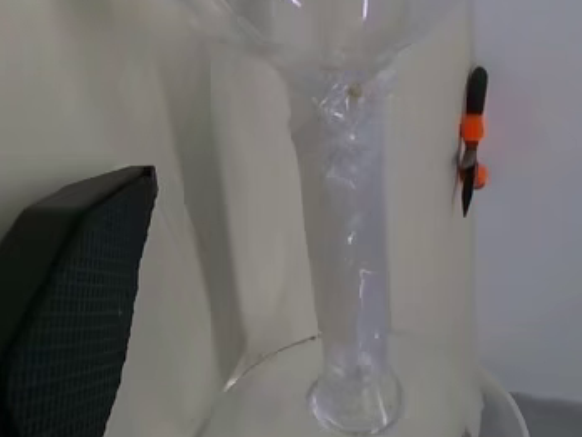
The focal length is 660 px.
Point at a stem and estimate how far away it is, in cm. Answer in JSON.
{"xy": [342, 136], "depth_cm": 11.2}
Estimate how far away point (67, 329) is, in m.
0.067
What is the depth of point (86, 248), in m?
0.072
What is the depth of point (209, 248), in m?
0.138
